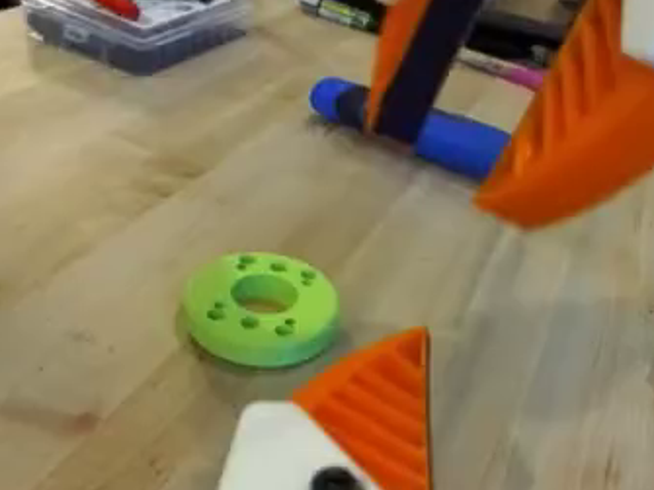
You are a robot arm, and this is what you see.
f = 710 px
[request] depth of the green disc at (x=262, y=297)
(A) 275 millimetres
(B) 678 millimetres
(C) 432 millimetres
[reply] C
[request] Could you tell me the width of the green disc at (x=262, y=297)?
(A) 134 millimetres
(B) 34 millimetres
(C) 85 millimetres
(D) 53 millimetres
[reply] C
